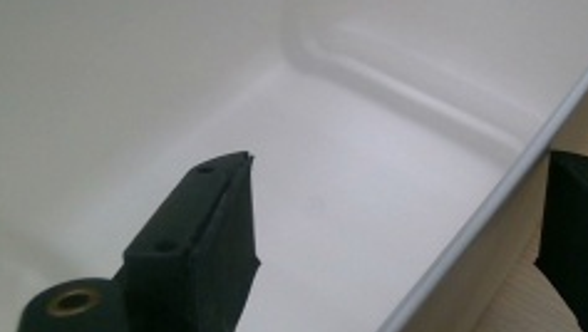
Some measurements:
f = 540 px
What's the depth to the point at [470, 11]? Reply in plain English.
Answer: The z-distance from the camera to the point at [470, 11] is 26.7 cm.
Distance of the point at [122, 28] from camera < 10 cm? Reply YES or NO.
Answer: NO
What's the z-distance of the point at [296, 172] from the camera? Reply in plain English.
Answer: Measured from the camera, the point at [296, 172] is 26.3 cm away.
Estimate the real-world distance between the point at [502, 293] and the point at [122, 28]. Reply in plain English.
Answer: From the point at [502, 293] to the point at [122, 28] it is 20.0 cm.
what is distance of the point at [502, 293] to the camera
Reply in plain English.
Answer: The distance from the camera to the point at [502, 293] is 21.5 cm.
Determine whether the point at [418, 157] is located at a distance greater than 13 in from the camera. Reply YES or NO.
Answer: NO
